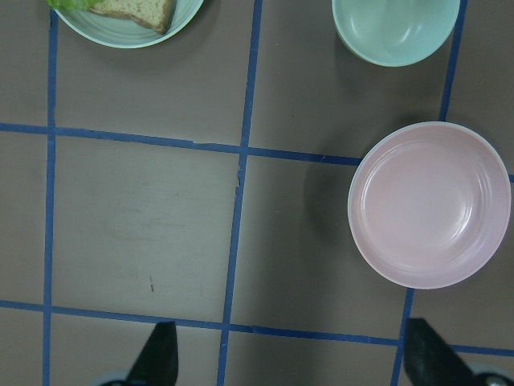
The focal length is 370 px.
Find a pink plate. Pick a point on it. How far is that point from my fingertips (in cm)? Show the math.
Where the fingertips would meet: at (288, 328), depth ≈ 16.0 cm
Pink plate: at (429, 199), depth ≈ 47.8 cm
Ahead = object depth - fingertip depth = 47.8 - 16.0 = 31.8 cm
Right of the fingertips ≈ 20.6 cm
Down from the fingertips ≈ -5.2 cm
Total distance = sqrt(ahead^2 + right^2 + down^2) = sqrt(31.8^2 + 20.6^2 + (-5.2)^2) = 38.2 cm
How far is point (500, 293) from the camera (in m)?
0.503
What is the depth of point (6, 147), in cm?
47.3
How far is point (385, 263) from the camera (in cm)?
47.4
